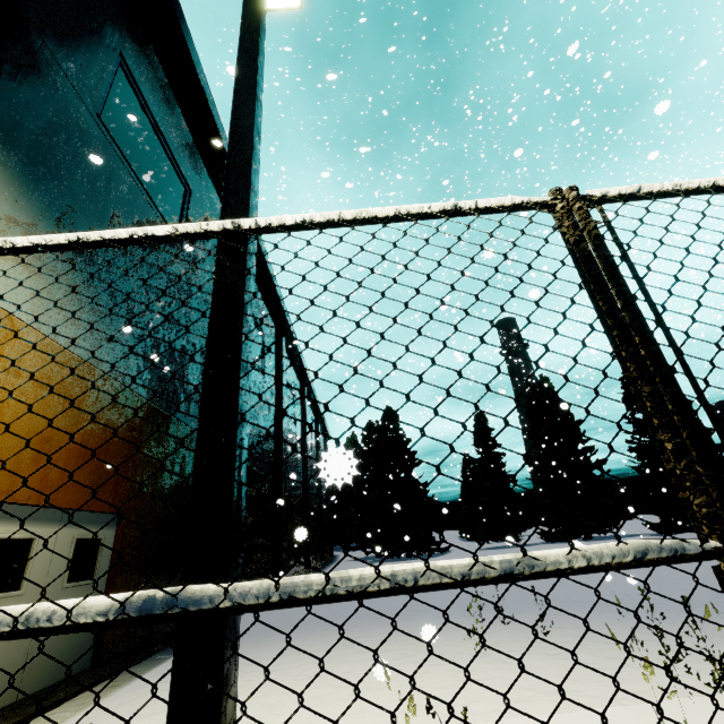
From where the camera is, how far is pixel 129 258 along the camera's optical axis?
8445mm

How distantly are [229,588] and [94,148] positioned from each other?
31.9 ft

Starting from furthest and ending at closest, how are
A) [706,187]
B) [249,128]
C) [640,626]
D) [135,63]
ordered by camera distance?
[135,63] → [640,626] → [249,128] → [706,187]

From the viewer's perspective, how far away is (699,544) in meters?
1.16

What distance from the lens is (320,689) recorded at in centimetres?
457

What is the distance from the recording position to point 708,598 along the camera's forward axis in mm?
6965

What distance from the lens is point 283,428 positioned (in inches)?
858

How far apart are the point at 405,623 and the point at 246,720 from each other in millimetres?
4465

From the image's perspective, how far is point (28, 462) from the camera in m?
5.40

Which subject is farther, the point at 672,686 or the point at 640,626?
the point at 640,626

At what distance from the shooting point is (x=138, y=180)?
9.13m

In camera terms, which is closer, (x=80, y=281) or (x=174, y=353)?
(x=80, y=281)

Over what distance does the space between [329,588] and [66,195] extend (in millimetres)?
8556

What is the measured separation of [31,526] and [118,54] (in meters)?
10.5

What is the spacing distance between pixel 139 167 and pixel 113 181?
1754mm

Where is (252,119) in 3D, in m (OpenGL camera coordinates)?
(-0.79, 1.75, -2.62)

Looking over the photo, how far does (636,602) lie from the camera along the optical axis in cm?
730

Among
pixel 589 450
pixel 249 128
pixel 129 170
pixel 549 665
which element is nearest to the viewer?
pixel 249 128

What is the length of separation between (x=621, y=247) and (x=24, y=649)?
8448 millimetres

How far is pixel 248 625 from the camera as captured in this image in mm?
9172

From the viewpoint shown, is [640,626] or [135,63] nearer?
[640,626]

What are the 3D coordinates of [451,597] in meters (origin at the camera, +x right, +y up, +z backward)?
(2.46, -6.46, -9.91)

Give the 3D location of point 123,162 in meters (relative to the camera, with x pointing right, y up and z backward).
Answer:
(-5.64, 4.73, -8.57)
